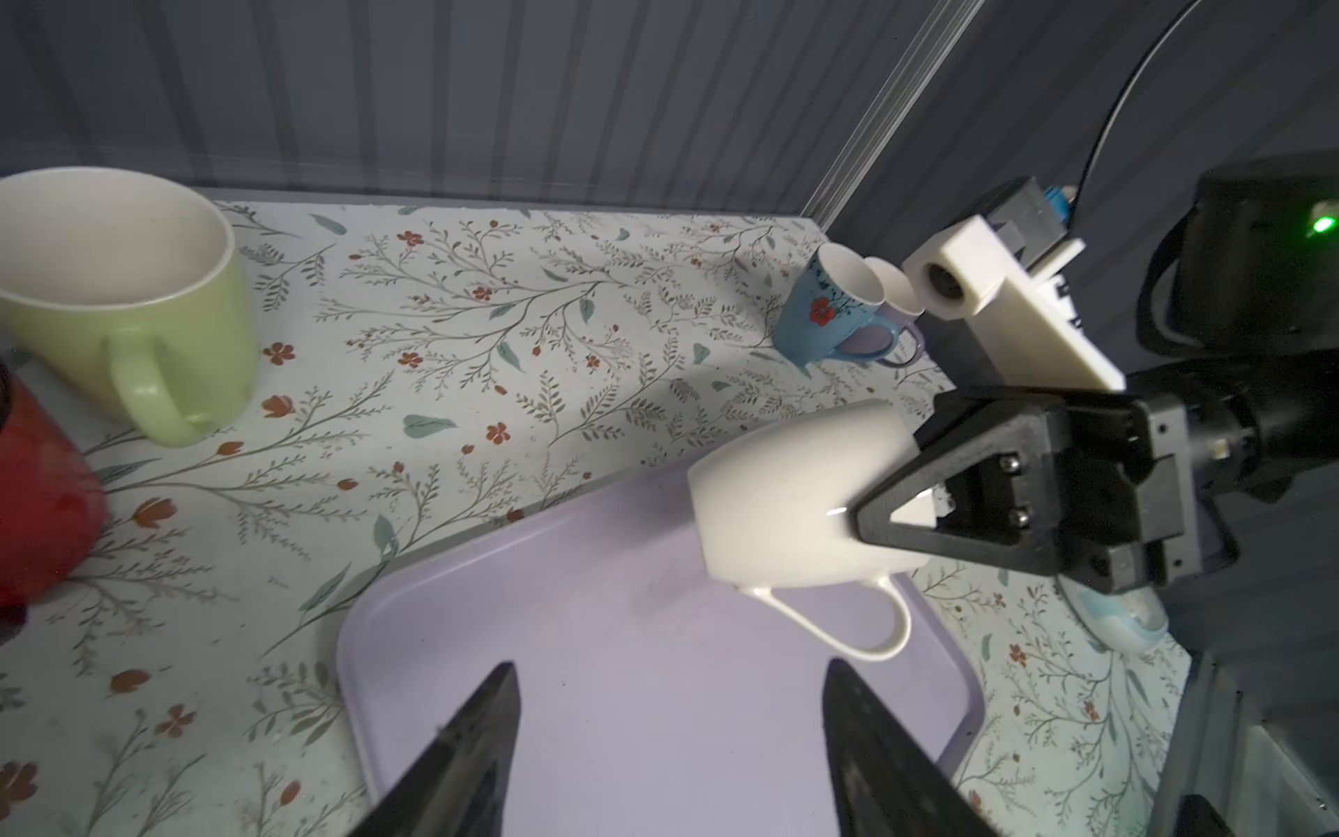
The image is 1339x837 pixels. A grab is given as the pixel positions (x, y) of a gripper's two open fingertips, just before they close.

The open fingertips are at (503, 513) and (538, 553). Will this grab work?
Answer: Yes

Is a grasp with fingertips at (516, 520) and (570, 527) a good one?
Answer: No

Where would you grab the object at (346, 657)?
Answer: [[526, 503], [561, 543]]

